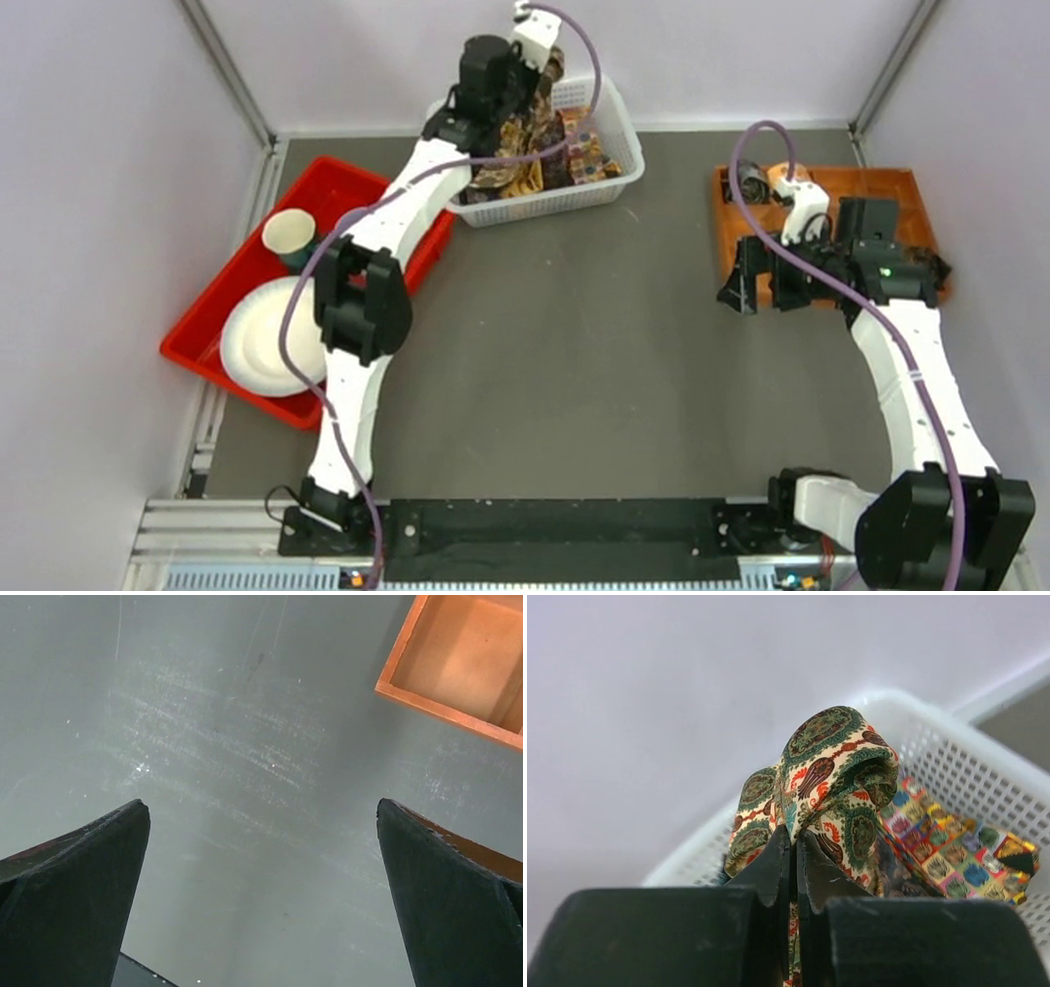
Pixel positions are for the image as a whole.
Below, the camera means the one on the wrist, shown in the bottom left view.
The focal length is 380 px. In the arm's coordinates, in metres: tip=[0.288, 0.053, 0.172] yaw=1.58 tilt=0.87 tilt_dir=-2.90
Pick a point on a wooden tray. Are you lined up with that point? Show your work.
Wooden tray: pixel (507, 647)
Going straight down, the gripper lands at: (316, 777)
Offset right in the picture: about 0.132 m
Offset up in the picture: about 0.094 m
Picture right, in the arm's axes = (cos(yaw), sin(yaw)) = (cos(1.58), sin(1.58)) = (-0.009, 1.000)
Picture up, in the arm's axes = (-sin(yaw), cos(yaw)) = (-1.000, -0.009)
Move = offset right * picture right + offset up * picture up = 0.132 * (-0.009, 1.000) + 0.094 * (-1.000, -0.009) = (-0.095, 0.131) m
Goal = tip + move = (0.288, 0.053) + (-0.095, 0.131) = (0.193, 0.184) m
Distance to move = sqrt((-0.095)^2 + 0.131^2) = 0.162 m
Lined up (within 0.02 m)? 0.162 >= 0.02, so no
